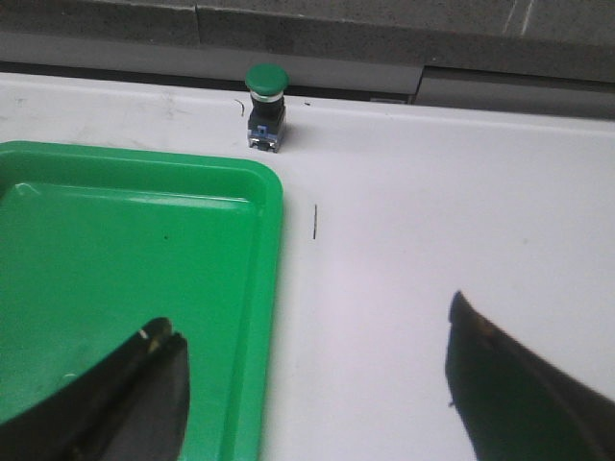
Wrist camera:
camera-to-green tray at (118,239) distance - 0.389 m
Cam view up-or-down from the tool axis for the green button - Up
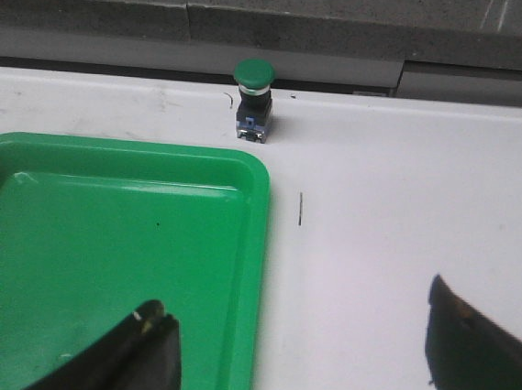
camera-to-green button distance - 0.414 m
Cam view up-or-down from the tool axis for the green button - Up
